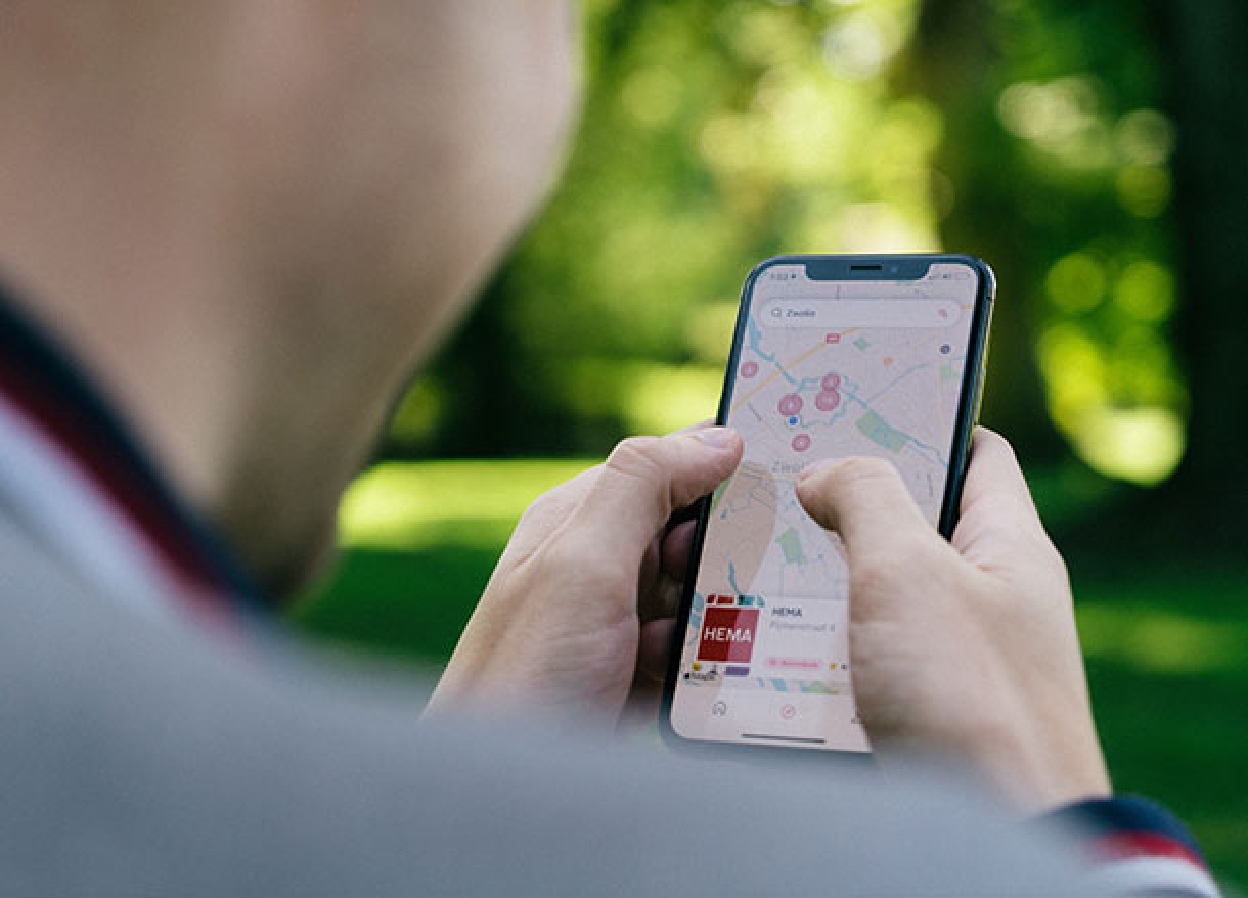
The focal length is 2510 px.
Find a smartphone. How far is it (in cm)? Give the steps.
Pixel: (788, 422)
Edges: (719, 749), (899, 258)
Apparent size = √((899 − 719)² + (749 − 258)²) = 523 px
Physical size ≈ 14.0 cm
Depth = focal length × physical size / apparent size = 2510 × 14.0 / 523 = 67.2 cm
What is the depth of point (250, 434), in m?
0.410
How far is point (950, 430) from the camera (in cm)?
65.9
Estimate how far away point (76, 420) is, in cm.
36.0
